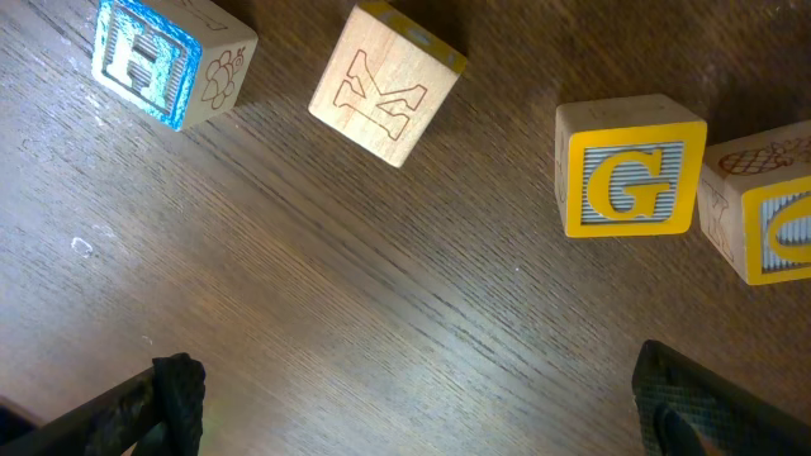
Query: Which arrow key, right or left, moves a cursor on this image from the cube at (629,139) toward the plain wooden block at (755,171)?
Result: right
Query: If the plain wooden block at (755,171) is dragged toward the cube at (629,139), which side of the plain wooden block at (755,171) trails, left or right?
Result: right
